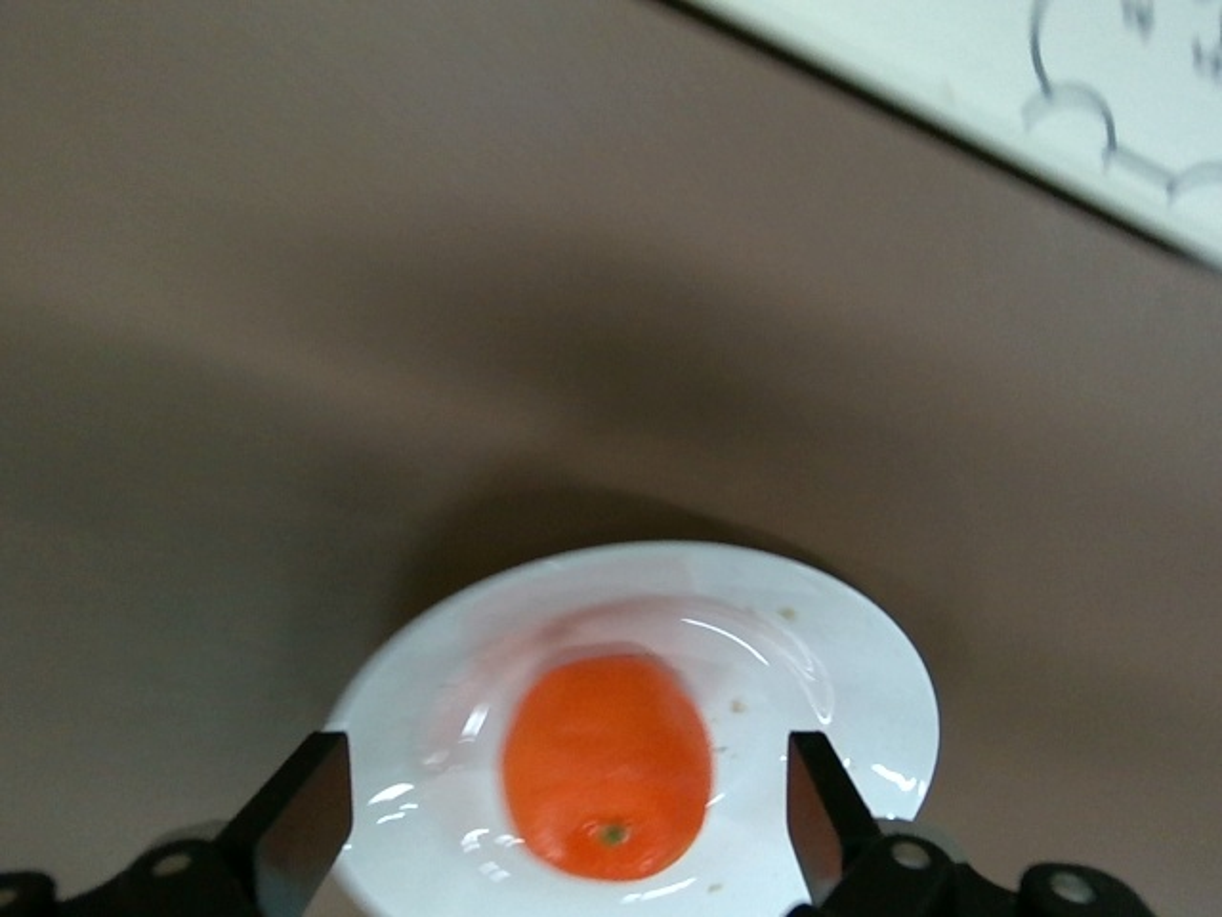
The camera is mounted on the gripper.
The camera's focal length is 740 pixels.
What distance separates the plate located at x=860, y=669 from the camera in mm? 274 millimeters
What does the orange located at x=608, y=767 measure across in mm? 74 millimeters
